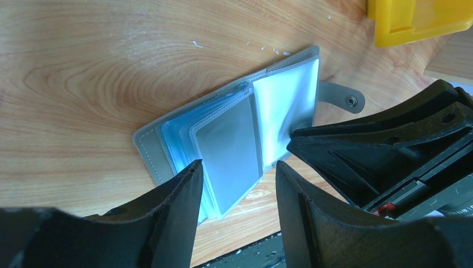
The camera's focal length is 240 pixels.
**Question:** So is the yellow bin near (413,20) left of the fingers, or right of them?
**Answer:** Right

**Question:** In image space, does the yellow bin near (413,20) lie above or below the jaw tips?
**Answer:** Above

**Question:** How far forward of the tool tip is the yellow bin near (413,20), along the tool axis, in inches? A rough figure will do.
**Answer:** About 5 inches

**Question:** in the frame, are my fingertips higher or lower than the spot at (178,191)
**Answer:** Higher

